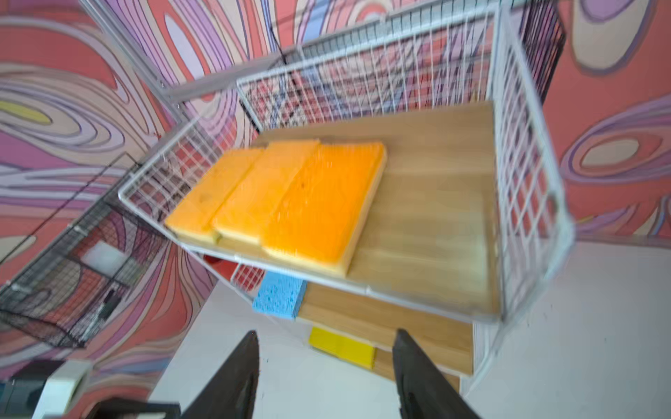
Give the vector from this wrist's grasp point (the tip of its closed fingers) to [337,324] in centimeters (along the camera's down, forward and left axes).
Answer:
(9.1, 21.1, -2.0)

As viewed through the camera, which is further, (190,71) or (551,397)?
(190,71)

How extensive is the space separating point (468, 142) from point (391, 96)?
100 millimetres

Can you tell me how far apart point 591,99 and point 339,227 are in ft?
1.534

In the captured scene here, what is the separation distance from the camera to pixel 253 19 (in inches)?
18.07

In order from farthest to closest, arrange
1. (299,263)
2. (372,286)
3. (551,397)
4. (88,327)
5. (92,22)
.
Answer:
(92,22) > (88,327) > (551,397) > (299,263) > (372,286)

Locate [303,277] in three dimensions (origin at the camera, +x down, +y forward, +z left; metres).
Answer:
(0.051, 0.186, 0.015)

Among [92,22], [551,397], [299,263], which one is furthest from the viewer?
[92,22]

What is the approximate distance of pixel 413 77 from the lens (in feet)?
0.776

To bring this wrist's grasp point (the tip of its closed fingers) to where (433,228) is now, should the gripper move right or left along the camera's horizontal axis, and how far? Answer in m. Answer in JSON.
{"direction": "right", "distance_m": 0.077}

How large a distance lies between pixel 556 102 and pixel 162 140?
880mm

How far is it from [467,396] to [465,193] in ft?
1.373

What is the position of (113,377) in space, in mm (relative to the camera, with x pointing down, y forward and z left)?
(411, 610, 544)

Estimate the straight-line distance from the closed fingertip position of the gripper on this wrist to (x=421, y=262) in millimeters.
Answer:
85

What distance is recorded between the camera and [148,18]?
0.534 metres

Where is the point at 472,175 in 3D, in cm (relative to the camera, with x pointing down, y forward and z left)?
(-2.4, 17.4, -11.2)

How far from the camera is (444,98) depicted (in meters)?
0.240

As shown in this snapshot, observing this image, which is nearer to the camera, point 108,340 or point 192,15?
point 192,15

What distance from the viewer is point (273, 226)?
191mm

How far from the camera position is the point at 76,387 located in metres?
0.208

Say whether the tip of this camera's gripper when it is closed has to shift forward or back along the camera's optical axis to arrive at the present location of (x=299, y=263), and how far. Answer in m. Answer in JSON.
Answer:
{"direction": "forward", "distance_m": 0.082}

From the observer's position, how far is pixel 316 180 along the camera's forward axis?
0.679 ft

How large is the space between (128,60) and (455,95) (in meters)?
0.771

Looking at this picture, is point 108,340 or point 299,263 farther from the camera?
point 108,340

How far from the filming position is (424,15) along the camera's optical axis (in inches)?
12.67

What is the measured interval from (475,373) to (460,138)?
202mm

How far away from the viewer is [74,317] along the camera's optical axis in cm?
52.5
